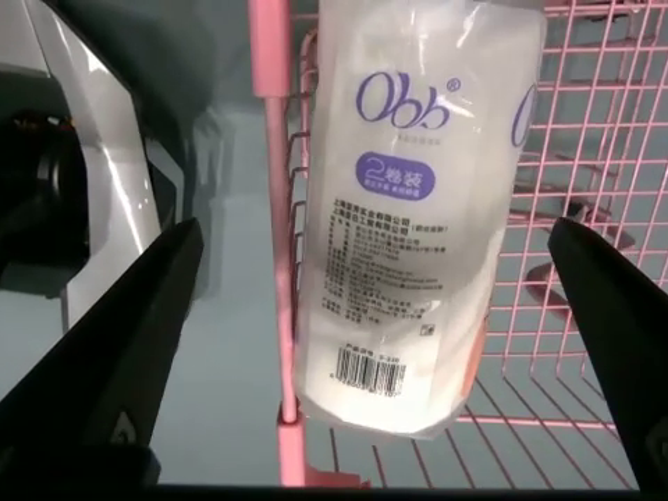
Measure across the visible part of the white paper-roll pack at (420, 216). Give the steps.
Real span ≈ 6.8 cm
Endpoints: (307, 207), (505, 223)
Apparent span = √((505 − 307)² + (223 − 207)²) = 199 px
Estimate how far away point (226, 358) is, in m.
1.080
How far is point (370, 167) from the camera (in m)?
0.141
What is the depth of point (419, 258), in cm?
14.6
